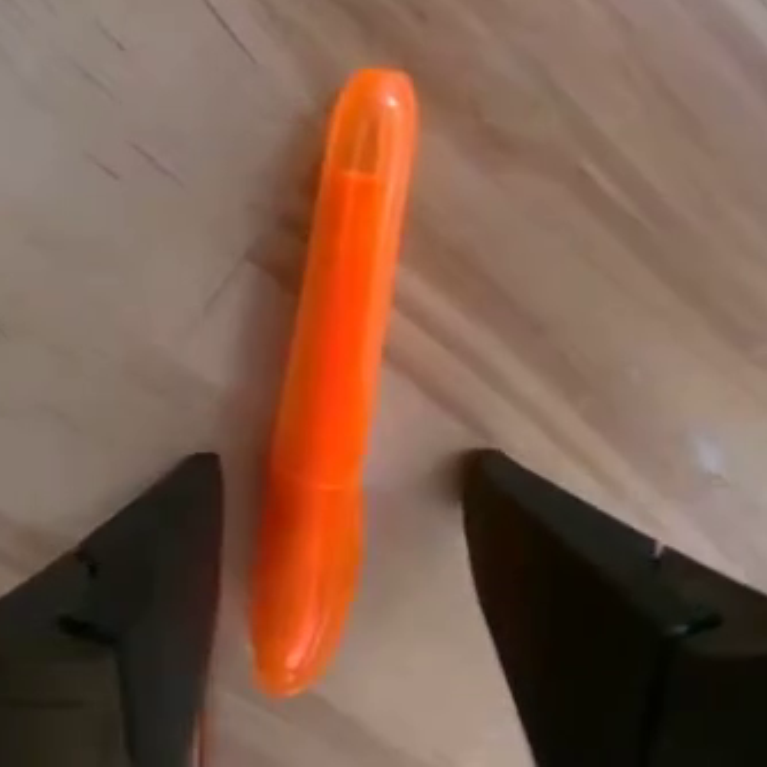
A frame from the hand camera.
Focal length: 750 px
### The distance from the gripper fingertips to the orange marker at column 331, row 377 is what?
Around 0.9 inches, I'd say.

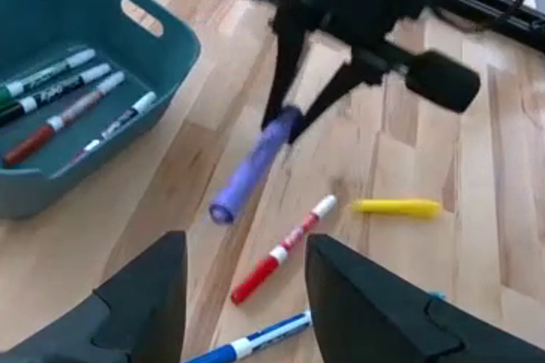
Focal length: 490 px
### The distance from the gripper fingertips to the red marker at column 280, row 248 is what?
Around 10.6 inches, I'd say.

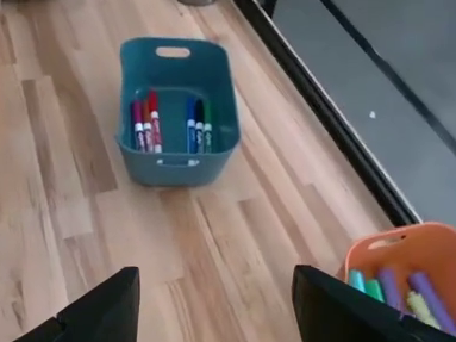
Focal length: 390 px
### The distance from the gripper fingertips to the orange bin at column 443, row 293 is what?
Around 16.8 inches, I'd say.

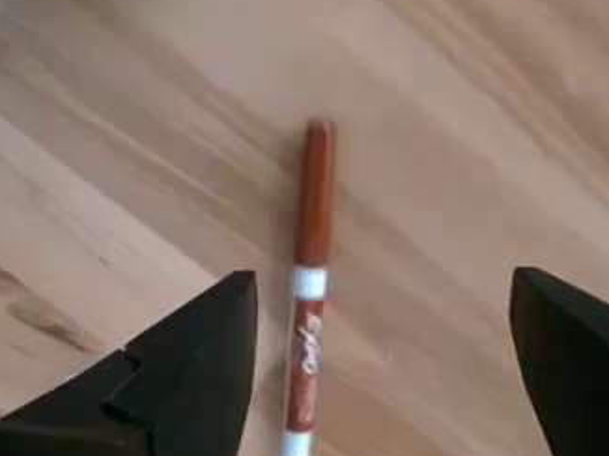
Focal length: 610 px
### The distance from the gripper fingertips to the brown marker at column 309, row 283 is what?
Around 3.7 inches, I'd say.

